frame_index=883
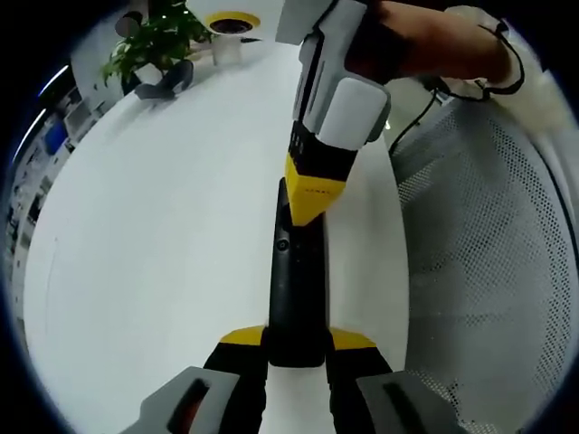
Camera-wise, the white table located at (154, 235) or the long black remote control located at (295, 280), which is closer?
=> The long black remote control
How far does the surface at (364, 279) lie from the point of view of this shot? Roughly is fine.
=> Roughly 14 cm
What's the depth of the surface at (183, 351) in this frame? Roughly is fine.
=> Roughly 11 cm
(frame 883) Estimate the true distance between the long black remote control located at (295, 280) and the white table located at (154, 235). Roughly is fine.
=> Roughly 15 cm
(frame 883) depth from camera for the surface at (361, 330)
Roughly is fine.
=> Roughly 12 cm
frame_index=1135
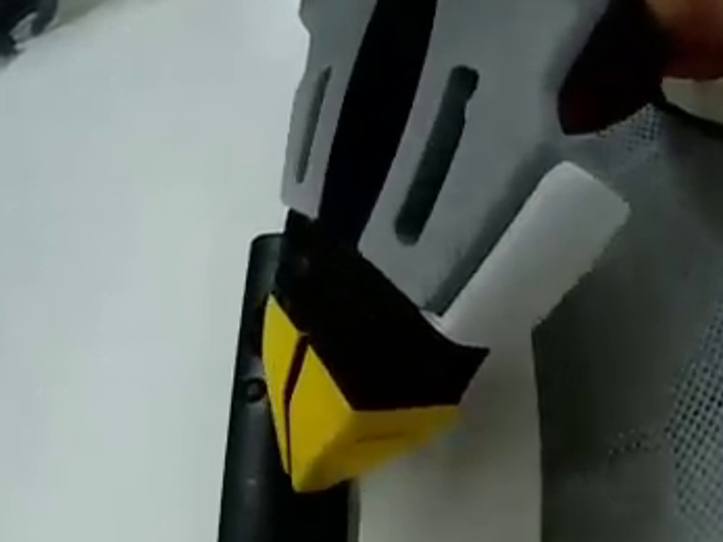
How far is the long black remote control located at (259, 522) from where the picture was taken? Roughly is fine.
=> Roughly 10 cm
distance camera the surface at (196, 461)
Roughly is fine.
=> Roughly 13 cm
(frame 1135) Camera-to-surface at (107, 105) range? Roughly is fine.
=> Roughly 25 cm
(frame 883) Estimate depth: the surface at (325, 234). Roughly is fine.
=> Roughly 16 cm
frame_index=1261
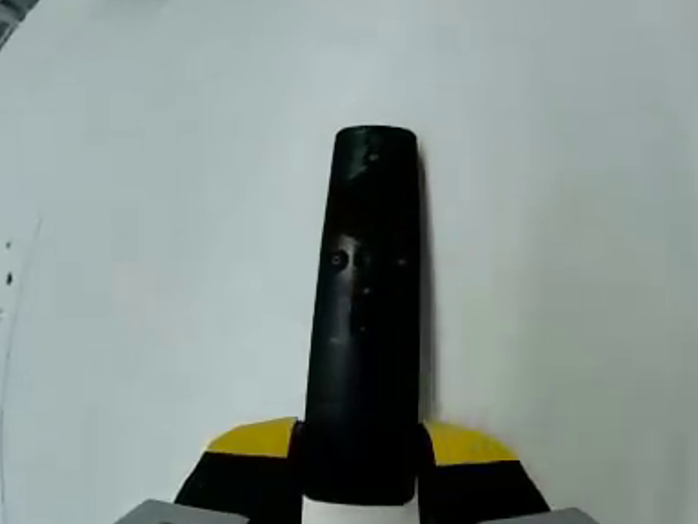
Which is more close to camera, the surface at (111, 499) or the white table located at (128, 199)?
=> The surface at (111, 499)
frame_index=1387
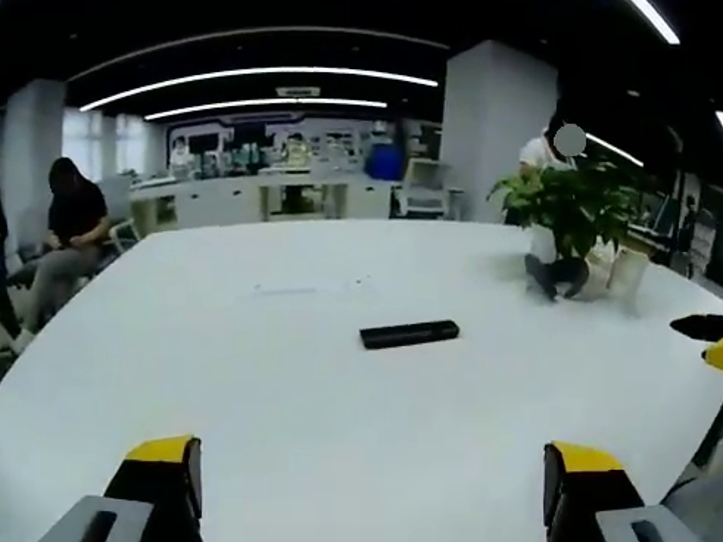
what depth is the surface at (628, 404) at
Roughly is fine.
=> Roughly 28 cm
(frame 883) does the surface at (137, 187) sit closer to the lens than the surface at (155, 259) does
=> No
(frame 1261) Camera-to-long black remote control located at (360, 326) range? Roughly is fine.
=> Roughly 12 cm
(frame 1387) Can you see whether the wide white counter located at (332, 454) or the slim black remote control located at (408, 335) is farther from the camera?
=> The slim black remote control
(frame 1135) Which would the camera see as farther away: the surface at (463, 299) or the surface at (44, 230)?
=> The surface at (44, 230)
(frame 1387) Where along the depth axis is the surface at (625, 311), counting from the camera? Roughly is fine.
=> Roughly 53 cm
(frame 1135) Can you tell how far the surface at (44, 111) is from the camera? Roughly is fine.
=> Roughly 24 cm
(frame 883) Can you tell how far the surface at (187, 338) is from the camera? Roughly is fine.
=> Roughly 11 cm
